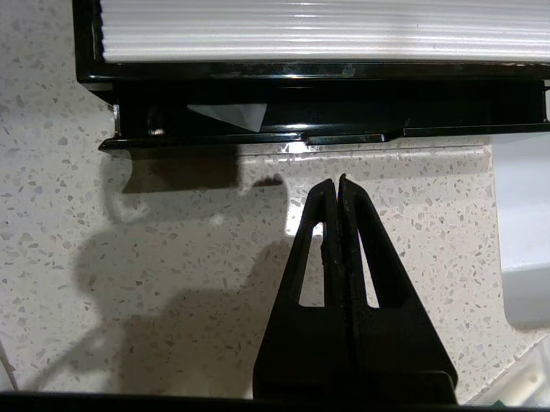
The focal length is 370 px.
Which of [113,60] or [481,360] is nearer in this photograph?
[113,60]

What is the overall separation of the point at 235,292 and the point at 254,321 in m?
0.02

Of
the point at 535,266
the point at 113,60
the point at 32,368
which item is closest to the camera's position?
the point at 113,60

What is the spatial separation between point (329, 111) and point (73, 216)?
0.15 meters

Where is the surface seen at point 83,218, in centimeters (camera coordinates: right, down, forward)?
(-10.3, 0.7, 21.0)

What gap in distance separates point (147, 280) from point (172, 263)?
0.053 feet

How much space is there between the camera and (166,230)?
0.21 m

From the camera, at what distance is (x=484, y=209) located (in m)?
0.23

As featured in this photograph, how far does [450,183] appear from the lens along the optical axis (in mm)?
225

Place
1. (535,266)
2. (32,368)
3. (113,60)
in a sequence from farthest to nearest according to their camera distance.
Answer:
(535,266) → (32,368) → (113,60)

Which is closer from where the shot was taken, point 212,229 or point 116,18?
point 116,18

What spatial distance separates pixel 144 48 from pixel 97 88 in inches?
0.96

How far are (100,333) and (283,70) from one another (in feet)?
0.55

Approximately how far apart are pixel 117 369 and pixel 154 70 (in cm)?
16.0

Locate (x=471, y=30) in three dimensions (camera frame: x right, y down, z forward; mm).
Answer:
(87, -78, 159)

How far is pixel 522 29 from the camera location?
0.527 feet

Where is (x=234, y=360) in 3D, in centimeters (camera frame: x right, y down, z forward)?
(-2.3, 8.8, 21.4)

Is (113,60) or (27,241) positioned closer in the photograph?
(113,60)

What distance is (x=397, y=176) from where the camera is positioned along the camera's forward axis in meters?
0.22

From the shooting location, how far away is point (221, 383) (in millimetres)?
213

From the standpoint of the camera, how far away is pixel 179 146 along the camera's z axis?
162 mm

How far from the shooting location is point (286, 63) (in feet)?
0.51

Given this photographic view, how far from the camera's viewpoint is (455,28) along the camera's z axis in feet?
0.52
